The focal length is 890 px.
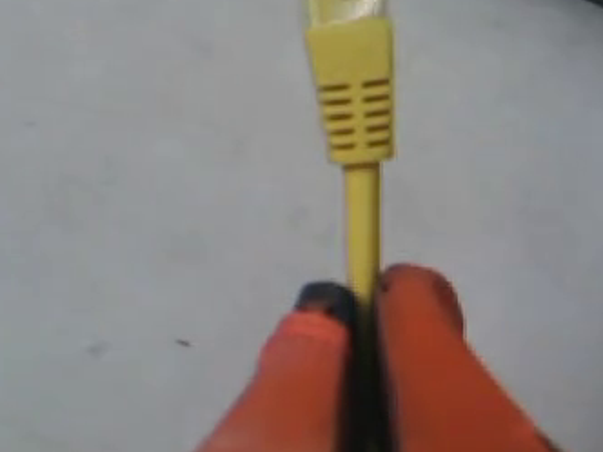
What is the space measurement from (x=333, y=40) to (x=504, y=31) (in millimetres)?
105

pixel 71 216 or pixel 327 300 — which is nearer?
pixel 327 300

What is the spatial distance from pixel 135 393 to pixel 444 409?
5.74 inches

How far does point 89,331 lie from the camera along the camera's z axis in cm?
21.8

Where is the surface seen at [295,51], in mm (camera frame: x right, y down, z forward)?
(-2, -41, 207)

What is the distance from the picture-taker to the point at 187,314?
0.22 meters

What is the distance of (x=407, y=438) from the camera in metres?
0.08

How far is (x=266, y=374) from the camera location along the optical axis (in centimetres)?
9.4

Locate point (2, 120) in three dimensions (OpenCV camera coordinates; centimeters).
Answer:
(-6.9, -2.5, 21.1)

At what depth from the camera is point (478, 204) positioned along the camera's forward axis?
0.693 ft

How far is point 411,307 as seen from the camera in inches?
4.16

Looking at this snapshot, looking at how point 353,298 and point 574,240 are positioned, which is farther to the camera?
point 574,240

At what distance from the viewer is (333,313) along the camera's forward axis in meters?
0.11

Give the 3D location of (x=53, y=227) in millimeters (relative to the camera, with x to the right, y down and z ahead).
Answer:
(-57, 0, 215)

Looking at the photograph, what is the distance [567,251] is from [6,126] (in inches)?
5.30

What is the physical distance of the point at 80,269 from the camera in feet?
0.71

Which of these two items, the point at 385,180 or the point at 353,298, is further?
the point at 385,180

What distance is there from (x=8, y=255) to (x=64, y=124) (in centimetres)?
3.3

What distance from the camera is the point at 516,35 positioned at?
0.673 ft
